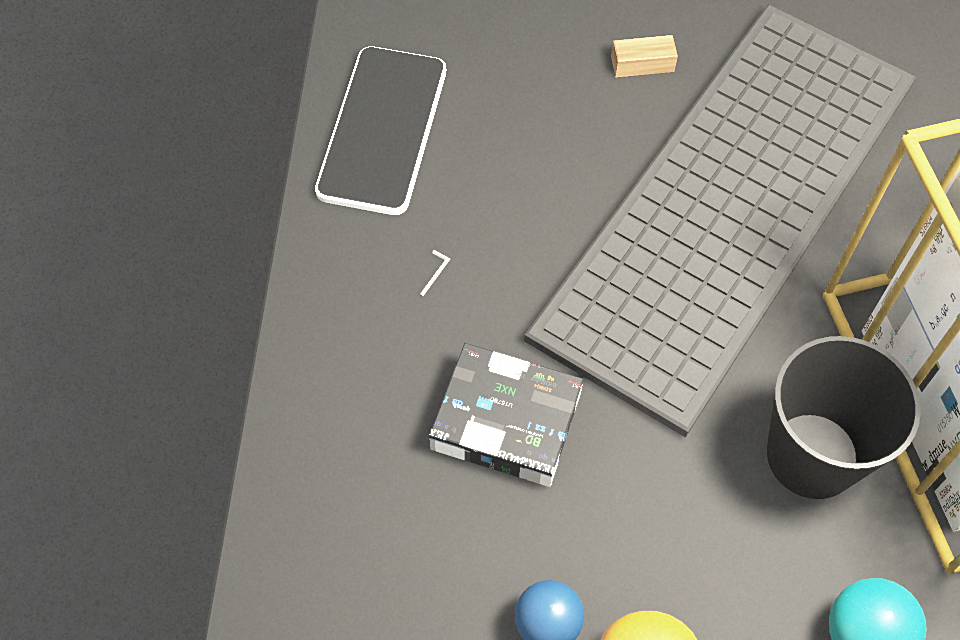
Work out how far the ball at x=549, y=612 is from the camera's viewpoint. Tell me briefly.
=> The ball at x=549, y=612 sits 77.5 centimetres from the camera.
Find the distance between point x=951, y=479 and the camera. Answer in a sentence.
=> Seen from the camera, point x=951, y=479 lies at a depth of 82.8 centimetres.
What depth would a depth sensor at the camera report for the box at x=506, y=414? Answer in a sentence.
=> The estimated depth of the box at x=506, y=414 from the camera is 85.1 centimetres.
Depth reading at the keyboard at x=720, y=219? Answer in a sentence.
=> The distance between the camera and the keyboard at x=720, y=219 comes out to 93.4 centimetres.
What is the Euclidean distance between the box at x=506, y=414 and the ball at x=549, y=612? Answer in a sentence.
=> The real-world distance between the box at x=506, y=414 and the ball at x=549, y=612 is approximately 13.8 centimetres.
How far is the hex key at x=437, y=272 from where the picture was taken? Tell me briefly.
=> The hex key at x=437, y=272 sits 92.8 centimetres from the camera.
